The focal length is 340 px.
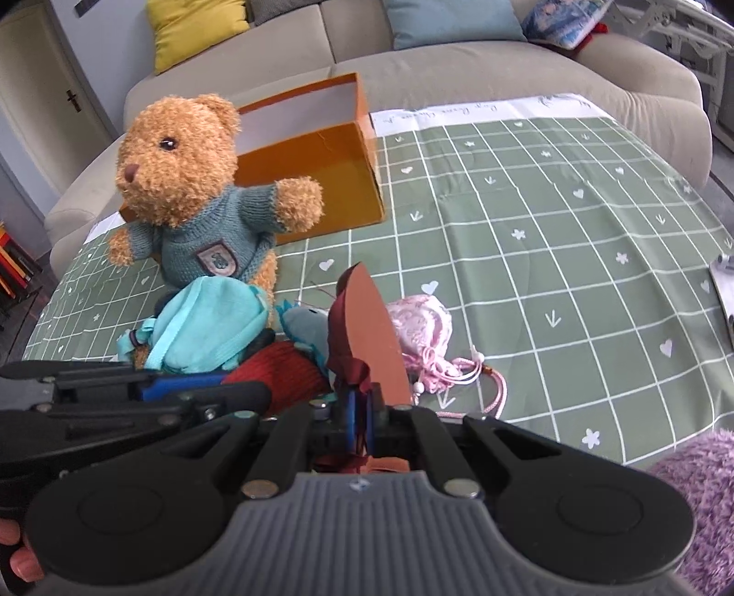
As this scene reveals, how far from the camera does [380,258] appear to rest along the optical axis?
0.320m

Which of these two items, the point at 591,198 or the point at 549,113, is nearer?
the point at 591,198

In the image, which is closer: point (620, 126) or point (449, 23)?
point (620, 126)

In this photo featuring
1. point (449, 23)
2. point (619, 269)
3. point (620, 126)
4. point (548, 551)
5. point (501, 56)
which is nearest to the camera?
point (548, 551)

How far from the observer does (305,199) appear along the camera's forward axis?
0.782 feet

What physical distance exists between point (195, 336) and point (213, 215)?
9.8cm

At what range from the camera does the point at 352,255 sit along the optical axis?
33.3 cm

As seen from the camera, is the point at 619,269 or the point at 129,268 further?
the point at 129,268

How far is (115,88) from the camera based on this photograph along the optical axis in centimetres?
110.2

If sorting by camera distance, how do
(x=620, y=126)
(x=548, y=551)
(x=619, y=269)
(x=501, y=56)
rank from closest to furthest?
(x=548, y=551) → (x=619, y=269) → (x=620, y=126) → (x=501, y=56)

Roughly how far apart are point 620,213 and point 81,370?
1.499 feet

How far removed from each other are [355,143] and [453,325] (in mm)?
175

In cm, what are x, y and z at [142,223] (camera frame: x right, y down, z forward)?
(-20.3, -7.9, 26.5)

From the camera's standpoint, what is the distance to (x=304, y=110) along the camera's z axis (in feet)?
1.419

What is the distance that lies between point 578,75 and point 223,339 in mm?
886

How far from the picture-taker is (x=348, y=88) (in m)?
0.407

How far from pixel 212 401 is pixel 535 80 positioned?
790 millimetres

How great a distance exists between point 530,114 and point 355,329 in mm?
524

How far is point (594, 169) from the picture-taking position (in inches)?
12.98

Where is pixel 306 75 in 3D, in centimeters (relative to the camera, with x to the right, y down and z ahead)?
(-17.8, -75.0, 90.9)

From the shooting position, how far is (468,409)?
21.5 centimetres

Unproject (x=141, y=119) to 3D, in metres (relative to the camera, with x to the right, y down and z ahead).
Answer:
(-0.175, -0.151, 0.201)

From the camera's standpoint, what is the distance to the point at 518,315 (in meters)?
0.247
